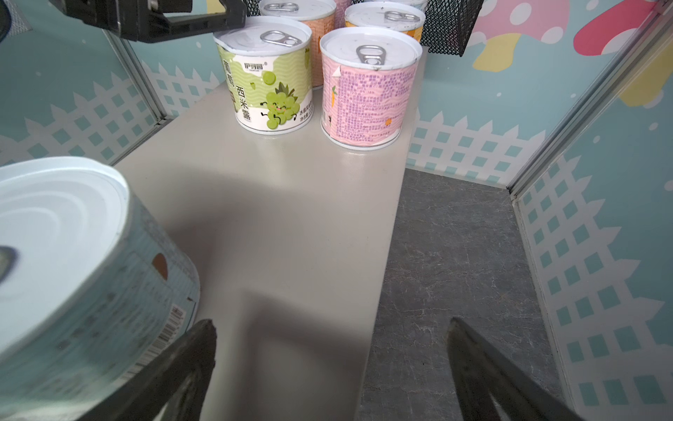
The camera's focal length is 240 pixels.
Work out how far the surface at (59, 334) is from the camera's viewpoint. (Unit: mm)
61
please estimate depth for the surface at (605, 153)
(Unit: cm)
45.4
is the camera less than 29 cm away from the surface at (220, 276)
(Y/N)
Y
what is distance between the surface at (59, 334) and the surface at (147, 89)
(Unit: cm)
98.8
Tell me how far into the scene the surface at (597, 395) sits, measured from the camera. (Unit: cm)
38.5
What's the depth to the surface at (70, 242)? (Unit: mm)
71
